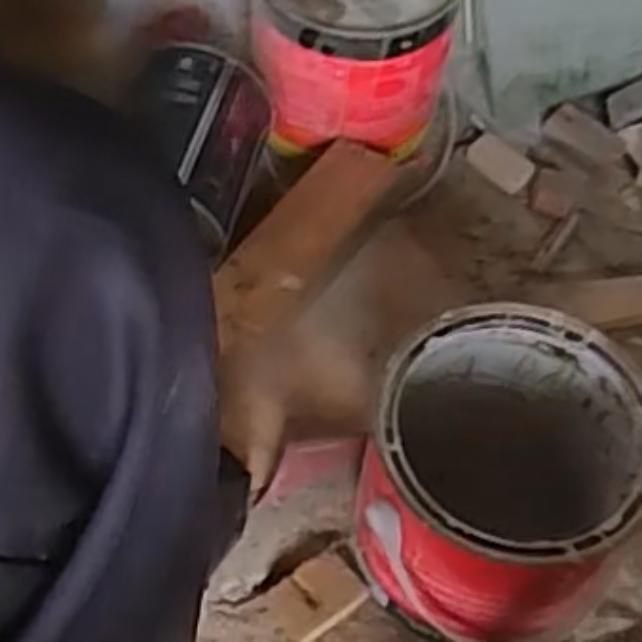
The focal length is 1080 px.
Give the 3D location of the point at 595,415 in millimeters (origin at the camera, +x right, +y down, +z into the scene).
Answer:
(161, 56, 643)

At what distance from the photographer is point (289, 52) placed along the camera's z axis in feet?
2.452

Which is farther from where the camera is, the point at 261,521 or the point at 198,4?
the point at 198,4

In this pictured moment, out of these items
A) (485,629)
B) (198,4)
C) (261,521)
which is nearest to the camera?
(485,629)

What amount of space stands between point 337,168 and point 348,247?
0.074m

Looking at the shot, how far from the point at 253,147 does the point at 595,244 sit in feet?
0.887

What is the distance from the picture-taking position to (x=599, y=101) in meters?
0.879

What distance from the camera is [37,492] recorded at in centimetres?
25.3

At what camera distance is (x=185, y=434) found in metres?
0.285

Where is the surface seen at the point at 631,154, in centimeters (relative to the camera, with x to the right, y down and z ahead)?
(24.4, -13.1, 86.6)

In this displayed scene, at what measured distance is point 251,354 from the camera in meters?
0.712

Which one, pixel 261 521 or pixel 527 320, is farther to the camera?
pixel 261 521

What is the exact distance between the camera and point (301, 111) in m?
0.798

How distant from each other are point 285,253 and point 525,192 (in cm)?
22.2

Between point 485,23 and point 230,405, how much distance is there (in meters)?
0.359

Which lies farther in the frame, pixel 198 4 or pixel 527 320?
pixel 198 4

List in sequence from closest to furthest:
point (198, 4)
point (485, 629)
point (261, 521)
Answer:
point (485, 629) → point (261, 521) → point (198, 4)

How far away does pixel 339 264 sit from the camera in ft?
2.430

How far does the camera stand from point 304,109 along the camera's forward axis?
0.797m

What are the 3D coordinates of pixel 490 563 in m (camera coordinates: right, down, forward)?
(0.085, 0.121, 0.542)

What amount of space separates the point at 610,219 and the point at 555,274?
0.076 metres

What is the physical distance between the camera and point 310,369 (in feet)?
2.385

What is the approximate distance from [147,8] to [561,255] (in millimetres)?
395
